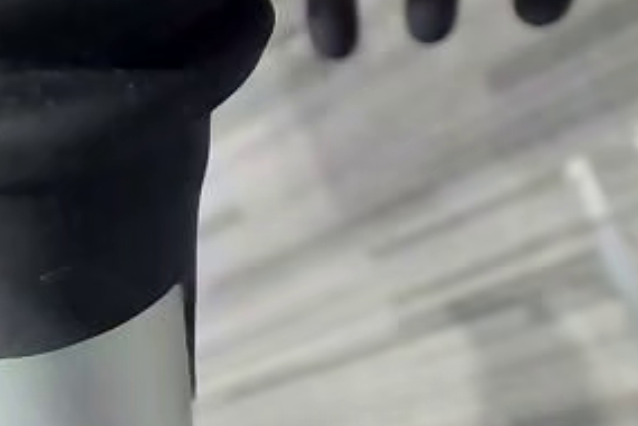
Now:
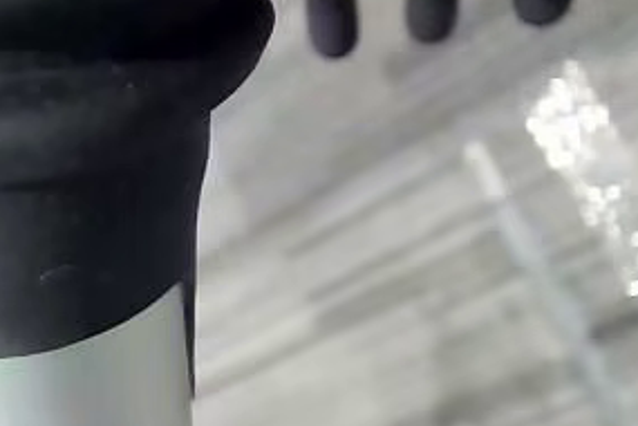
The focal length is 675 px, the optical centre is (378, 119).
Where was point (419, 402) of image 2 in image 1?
[498, 417]
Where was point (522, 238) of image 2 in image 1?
[621, 262]
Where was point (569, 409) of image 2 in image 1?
out of view
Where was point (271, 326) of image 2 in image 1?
[353, 322]
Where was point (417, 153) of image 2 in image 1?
[516, 164]
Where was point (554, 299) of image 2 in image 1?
out of view
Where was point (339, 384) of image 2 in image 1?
[417, 387]
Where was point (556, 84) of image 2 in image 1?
out of view
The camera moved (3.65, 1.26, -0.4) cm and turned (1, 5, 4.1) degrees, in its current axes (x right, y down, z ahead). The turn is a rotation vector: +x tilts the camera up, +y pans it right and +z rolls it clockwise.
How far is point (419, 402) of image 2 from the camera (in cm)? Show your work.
Same point in image 1: (498, 417)
Lens distortion: small
Without the rotation = (498, 417) rotated by (-1, -5, -4.1) degrees = (460, 420)
Disparity in x = 460 - 419 = 41 px
Pixels from centre = 460 - 378 = 82 px
Depth = (focal length * move right - pixels from centre * move ahead) / disparity = (675 * 3.65 - 82 * (-0.4)) / 41 = (2463.75 - (-32.8)) / 41 = 2496.55 / 41 = 60.9 cm
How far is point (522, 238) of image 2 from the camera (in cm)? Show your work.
Same point in image 1: (621, 262)
Lens distortion: small
Without the rotation = (621, 262) rotated by (-1, -5, -4.1) degrees = (567, 255)
Disparity in x = 567 - 522 = 45 px
Pixels from centre = 567 - 378 = 189 px
Depth = (focal length * move right - pixels from centre * move ahead) / disparity = (675 * 3.65 - 189 * (-0.4)) / 45 = (2463.75 - (-75.6)) / 45 = 2539.35 / 45 = 56.4 cm
